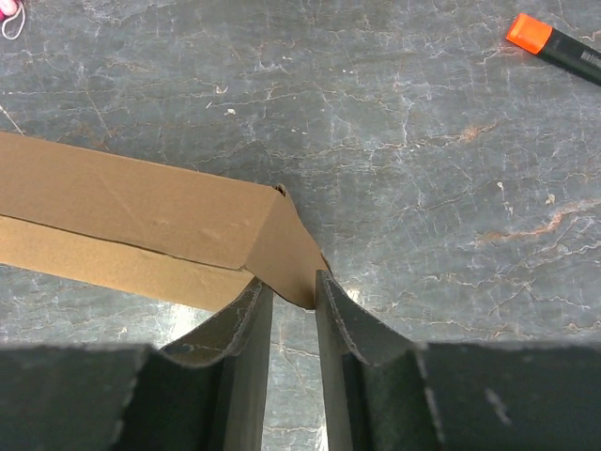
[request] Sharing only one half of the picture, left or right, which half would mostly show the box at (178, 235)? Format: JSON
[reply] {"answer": "left"}
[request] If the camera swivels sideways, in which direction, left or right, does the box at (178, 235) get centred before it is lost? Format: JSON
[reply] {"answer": "left"}
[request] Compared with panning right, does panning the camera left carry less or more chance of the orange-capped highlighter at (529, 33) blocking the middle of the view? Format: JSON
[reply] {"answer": "less"}
